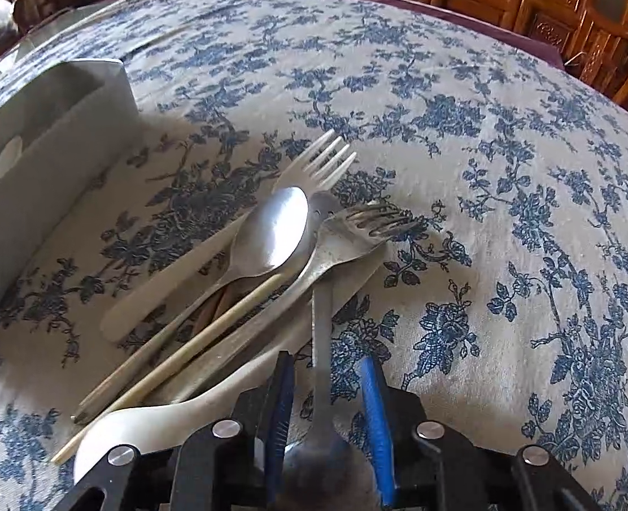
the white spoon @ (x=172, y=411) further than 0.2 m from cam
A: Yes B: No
B
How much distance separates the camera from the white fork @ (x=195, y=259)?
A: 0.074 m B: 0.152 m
B
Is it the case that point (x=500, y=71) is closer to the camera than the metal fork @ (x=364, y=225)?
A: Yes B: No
B
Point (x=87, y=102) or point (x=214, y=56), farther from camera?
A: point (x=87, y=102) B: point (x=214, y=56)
B
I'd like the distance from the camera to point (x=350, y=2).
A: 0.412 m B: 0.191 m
A
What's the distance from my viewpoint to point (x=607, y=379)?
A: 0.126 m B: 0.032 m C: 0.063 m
A
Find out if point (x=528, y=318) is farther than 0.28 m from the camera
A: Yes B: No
B
